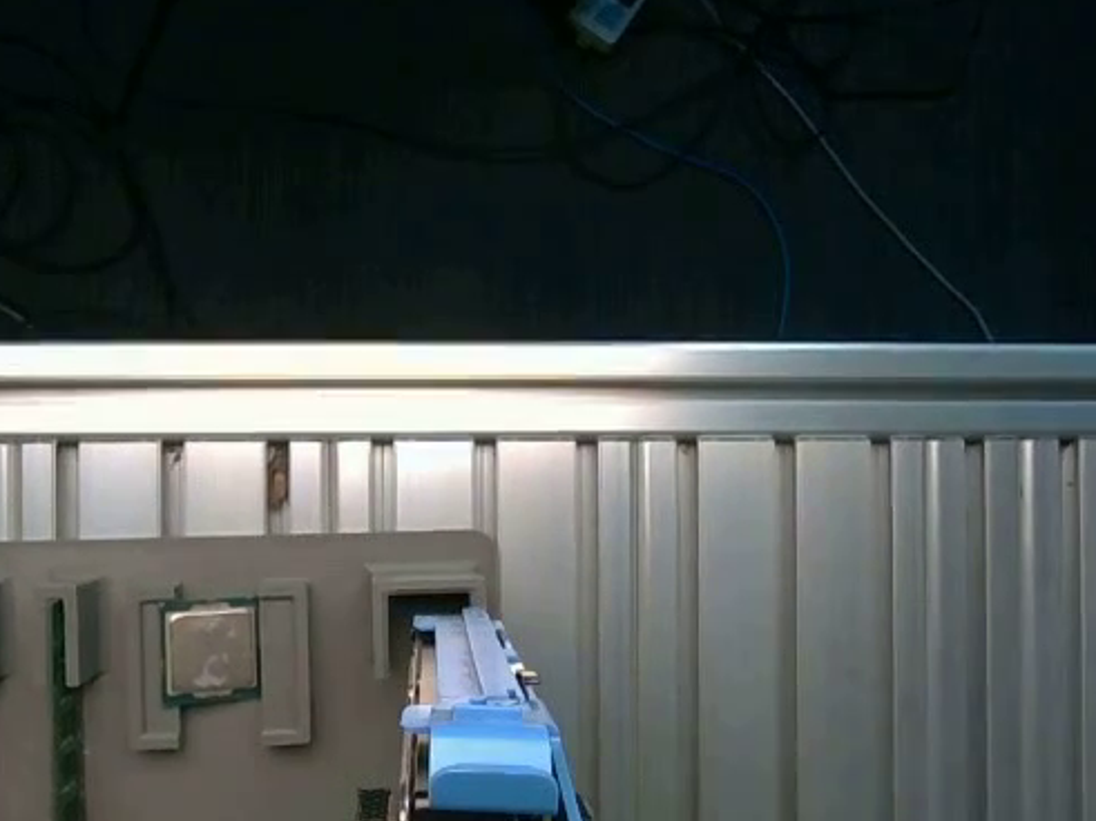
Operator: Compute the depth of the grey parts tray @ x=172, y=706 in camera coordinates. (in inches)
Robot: 12.5 inches
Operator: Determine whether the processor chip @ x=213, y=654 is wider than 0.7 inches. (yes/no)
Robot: yes
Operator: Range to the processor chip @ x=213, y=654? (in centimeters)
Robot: 32.0 centimeters
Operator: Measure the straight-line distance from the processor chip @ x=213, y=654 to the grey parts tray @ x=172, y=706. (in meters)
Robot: 0.023 meters
